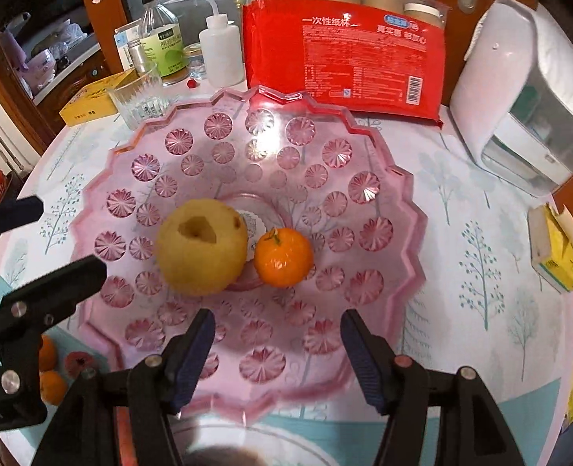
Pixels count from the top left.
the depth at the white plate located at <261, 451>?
13 cm.

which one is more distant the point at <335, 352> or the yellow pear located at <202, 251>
The yellow pear located at <202, 251>.

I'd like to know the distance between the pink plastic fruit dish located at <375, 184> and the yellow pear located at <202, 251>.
14 cm.

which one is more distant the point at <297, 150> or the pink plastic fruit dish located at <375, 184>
The point at <297, 150>.

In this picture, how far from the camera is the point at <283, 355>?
13 cm.

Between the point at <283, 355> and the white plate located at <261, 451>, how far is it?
10 cm.

